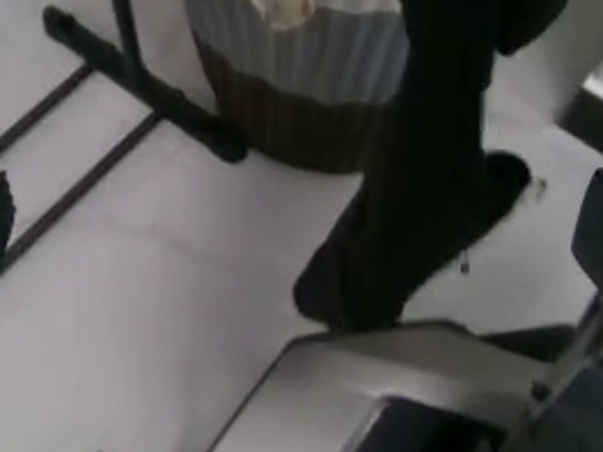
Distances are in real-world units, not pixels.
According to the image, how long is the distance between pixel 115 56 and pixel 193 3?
0.263 metres

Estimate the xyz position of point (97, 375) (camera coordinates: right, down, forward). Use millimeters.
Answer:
(-258, 187, 920)

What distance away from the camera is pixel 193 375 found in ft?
3.054

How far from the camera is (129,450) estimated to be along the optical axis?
2.894ft

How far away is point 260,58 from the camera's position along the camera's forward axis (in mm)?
880

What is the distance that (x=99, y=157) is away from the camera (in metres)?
1.063

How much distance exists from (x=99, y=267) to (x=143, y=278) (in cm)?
6.2

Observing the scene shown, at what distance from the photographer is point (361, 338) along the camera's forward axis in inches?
27.76

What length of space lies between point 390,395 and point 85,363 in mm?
435

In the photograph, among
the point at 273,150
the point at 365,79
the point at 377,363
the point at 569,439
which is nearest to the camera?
the point at 569,439

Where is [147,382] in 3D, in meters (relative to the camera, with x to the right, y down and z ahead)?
(-0.194, 0.195, 0.921)

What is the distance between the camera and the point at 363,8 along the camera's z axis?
0.779 meters

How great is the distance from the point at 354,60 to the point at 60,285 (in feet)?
1.565

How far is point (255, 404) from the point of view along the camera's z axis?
0.665 m

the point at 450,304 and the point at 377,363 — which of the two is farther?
the point at 450,304

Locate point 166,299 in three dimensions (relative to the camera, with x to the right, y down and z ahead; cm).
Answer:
(-18.1, 9.7, 97.2)

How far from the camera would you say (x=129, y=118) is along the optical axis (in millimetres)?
1095

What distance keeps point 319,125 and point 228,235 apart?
0.648ft

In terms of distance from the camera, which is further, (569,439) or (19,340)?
(19,340)

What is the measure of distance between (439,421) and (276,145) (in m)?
0.486

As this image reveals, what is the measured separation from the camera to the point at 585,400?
44.1cm

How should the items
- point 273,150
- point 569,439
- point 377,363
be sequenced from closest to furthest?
point 569,439, point 377,363, point 273,150
